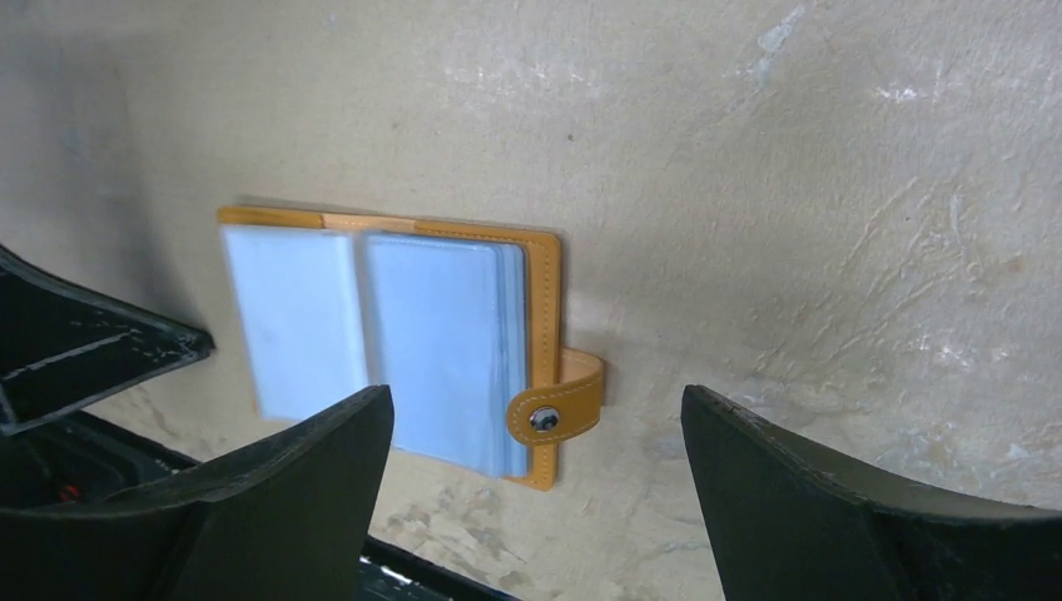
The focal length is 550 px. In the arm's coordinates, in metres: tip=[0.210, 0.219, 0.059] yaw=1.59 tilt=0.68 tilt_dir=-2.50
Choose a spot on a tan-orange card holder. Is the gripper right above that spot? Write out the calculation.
Tan-orange card holder: at (565, 372)
Spot straight below the gripper: (596, 346)
Offset right in the image: about -0.011 m
Offset up in the image: about -0.011 m
Image right, in the arm's axes = (cos(yaw), sin(yaw)) = (cos(1.59), sin(1.59)) = (-0.019, 1.000)
Image up, in the arm's axes = (-sin(yaw), cos(yaw)) = (-1.000, -0.019)
Move = offset right * image right + offset up * image up = -0.011 * (-0.019, 1.000) + (-0.011) * (-1.000, -0.019) = (0.011, -0.011) m
New position = tip + move = (0.210, 0.219) + (0.011, -0.011) = (0.221, 0.208) m
Distance to move = sqrt(0.011^2 + (-0.011)^2) = 0.016 m
Lined up (within 0.02 m)? 0.016 < 0.02, so yes
